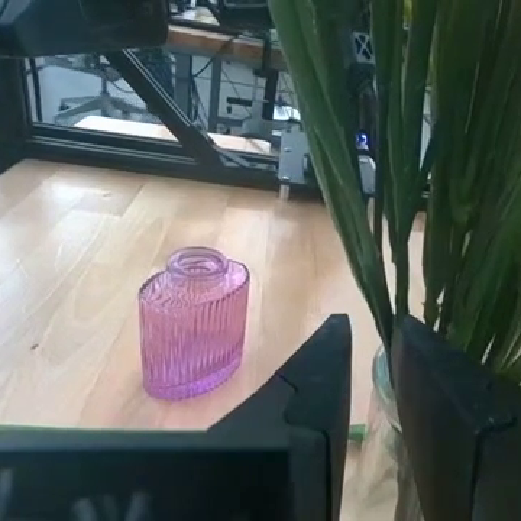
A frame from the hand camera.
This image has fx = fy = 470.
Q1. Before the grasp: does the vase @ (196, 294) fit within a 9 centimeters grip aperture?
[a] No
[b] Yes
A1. [b] Yes

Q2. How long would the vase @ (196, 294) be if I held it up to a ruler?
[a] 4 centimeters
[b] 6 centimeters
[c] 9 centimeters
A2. [c] 9 centimeters

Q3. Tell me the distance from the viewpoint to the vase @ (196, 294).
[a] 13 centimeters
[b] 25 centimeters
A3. [b] 25 centimeters

